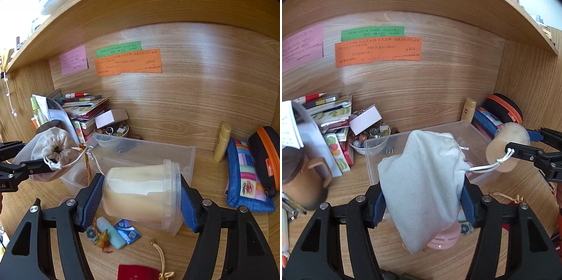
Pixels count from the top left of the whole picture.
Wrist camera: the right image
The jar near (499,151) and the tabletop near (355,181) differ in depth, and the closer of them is the jar.
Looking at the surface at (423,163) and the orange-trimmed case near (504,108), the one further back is the orange-trimmed case near (504,108).
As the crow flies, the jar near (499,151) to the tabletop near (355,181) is 283 mm.
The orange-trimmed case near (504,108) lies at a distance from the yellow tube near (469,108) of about 120 mm.
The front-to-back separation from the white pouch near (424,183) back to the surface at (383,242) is 84 mm.
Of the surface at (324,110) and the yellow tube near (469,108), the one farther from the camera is the yellow tube near (469,108).
